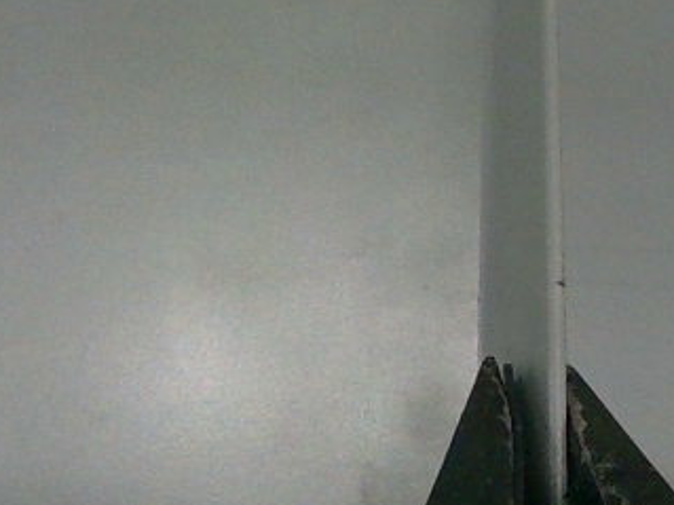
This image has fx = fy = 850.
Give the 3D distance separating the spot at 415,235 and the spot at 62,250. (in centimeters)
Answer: 4.8
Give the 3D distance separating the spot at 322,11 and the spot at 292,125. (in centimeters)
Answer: 2.0
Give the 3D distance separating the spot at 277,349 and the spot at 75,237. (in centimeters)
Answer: 3.3
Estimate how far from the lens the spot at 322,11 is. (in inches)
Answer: 5.1
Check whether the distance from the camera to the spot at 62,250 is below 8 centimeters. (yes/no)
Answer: No
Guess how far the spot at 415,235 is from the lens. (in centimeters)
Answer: 11.3
